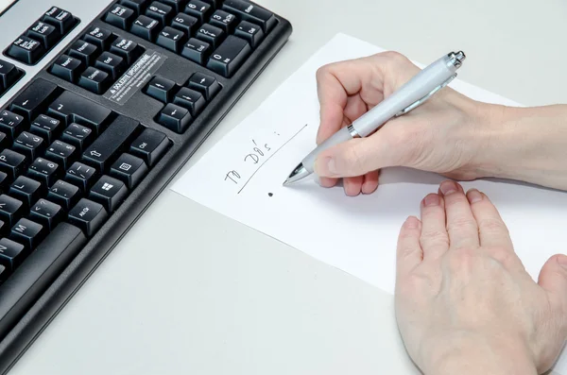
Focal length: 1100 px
how far away is the silver pen from the camera in this shot
In cm, please. No need to be exact.
Answer:
I'd say 61 centimetres.
Range to the arrow key at (x=175, y=118)? In cm, please. No need to be exact.
Answer:
Roughly 62 centimetres.
Range to the pen clip? In cm, please. No need to be exact.
Answer:
About 60 centimetres.
How far does the pen grip lie from the point of view of this shot? In cm, please. No need to be exact.
Answer:
Depth: 62 centimetres.
Give the depth of the keyboard key at (x=78, y=110) relative to the camera. In cm, please. No need to be exact.
Answer:
Looks like 61 centimetres.
Let me check the distance from the pen clip at (x=425, y=97) to the silver pen at (x=387, y=108). In cm, please. No need to be exact.
Answer:
Looks like 2 centimetres.
Which is further into the scene, the surface at (x=229, y=41) or the surface at (x=288, y=292)?
Answer:
The farther one is the surface at (x=229, y=41).
what's the real distance the arrow key at (x=175, y=118) to the pen grip at (x=326, y=145)
In cm, please. No need to be exact.
Answer:
Roughly 9 centimetres.
